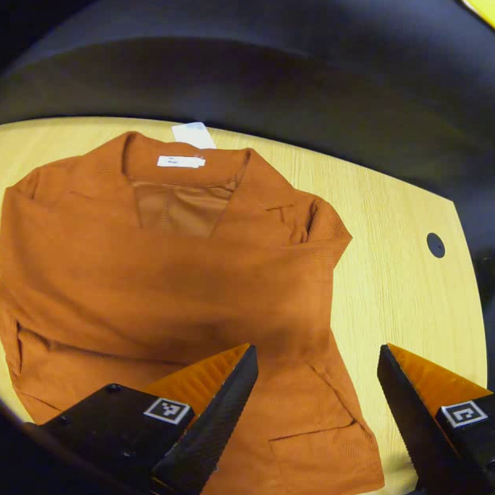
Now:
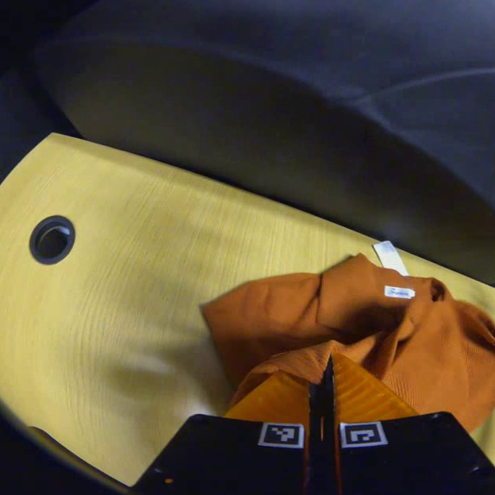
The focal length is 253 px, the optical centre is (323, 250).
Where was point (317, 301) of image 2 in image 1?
[72, 172]
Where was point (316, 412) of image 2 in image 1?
on the gripper
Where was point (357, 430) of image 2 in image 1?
on the gripper
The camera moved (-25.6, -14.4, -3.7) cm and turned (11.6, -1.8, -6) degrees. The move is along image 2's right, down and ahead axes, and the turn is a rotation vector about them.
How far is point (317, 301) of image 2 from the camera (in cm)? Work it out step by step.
Match in image 1: (72, 172)
Lens distortion: too large to triangulate
Depth ≈ 23.2 cm
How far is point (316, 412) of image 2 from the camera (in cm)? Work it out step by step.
Match in image 1: it moves with the camera, so can't triangulate
Depth ≈ 8.1 cm
